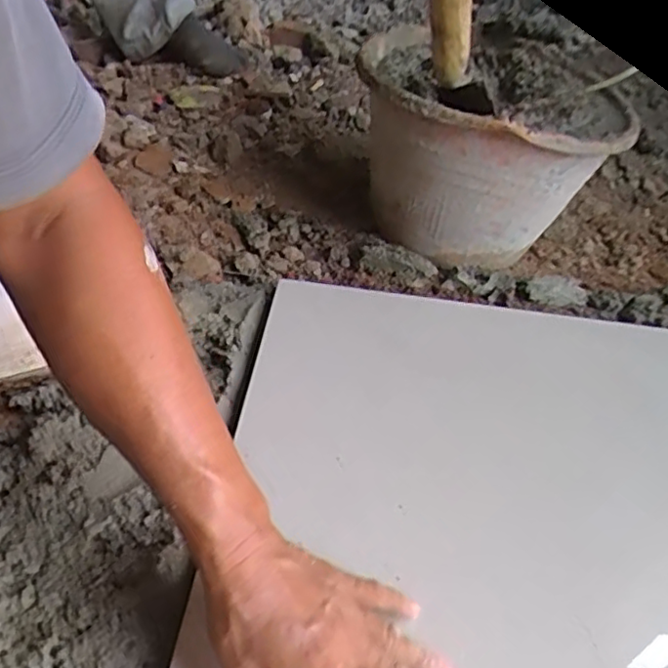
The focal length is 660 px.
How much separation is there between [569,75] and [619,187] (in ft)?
0.896

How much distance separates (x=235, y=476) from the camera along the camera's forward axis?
0.372 metres

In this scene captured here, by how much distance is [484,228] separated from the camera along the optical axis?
0.687 meters

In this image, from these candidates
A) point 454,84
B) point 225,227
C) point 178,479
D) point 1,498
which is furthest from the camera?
point 225,227

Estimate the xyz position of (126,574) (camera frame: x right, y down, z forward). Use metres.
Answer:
(-0.144, 0.167, 0.453)

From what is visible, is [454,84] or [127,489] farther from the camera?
[454,84]

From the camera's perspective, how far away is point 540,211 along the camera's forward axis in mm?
698

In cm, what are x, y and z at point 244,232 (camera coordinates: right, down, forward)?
(-10.2, -11.5, 74.8)

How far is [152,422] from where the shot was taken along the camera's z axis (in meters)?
0.346

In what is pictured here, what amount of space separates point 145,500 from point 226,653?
0.170 meters

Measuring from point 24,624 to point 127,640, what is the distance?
6.9cm

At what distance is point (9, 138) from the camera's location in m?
0.290

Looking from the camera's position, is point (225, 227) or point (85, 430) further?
point (225, 227)

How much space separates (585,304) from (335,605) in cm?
48.0

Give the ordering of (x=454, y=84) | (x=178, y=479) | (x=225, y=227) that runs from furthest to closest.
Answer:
(x=225, y=227), (x=454, y=84), (x=178, y=479)

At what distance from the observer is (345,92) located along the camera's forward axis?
3.469 ft

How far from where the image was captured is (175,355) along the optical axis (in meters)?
0.361

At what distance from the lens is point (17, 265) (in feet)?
1.111

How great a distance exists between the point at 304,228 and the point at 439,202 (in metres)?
0.173

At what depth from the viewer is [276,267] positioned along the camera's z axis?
2.365 ft

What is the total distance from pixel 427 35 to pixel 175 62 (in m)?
0.449

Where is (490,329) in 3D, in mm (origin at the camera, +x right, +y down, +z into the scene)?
(151, -4, 630)

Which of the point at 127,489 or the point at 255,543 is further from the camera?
the point at 127,489
